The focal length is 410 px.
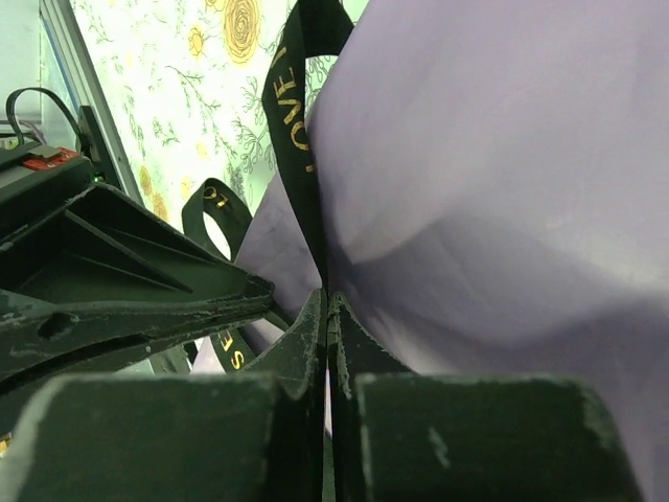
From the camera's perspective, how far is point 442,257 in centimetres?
10.7

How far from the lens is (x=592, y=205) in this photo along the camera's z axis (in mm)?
77

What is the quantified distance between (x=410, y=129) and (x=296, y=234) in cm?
7.5

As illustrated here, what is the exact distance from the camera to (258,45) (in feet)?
0.69

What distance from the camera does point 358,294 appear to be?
0.14 m

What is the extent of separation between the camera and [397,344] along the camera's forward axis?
0.13 meters

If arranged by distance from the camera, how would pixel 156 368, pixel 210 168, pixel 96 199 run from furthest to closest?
pixel 156 368 → pixel 210 168 → pixel 96 199

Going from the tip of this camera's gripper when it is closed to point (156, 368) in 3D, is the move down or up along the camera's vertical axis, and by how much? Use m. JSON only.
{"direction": "down", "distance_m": 0.112}

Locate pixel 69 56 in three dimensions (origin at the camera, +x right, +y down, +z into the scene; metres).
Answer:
(-0.317, -0.235, 0.488)

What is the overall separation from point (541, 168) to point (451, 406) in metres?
0.07

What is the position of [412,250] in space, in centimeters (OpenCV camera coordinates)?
(2.2, -0.1, 11.4)

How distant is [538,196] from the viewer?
8.4 centimetres

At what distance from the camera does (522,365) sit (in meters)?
0.10

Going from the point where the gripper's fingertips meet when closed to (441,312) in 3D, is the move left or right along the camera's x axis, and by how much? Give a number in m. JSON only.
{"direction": "right", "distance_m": 0.032}

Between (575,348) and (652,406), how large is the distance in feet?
0.05

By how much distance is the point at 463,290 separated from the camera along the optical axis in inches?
4.12

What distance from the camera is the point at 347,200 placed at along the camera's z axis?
0.13 metres

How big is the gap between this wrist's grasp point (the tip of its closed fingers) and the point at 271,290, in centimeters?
3.1

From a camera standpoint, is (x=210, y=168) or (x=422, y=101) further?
(x=210, y=168)

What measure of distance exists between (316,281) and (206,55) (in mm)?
177

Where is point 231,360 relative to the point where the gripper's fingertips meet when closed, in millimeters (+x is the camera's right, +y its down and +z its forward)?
(-45, 33, 42)

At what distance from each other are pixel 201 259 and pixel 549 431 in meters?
0.15

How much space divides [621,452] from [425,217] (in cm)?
8.1

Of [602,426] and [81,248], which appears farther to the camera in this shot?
[81,248]

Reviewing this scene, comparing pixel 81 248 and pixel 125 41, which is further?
pixel 125 41

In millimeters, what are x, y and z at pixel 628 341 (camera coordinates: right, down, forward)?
(57, 17, 77)

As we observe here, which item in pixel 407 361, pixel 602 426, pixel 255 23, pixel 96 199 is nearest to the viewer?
pixel 602 426
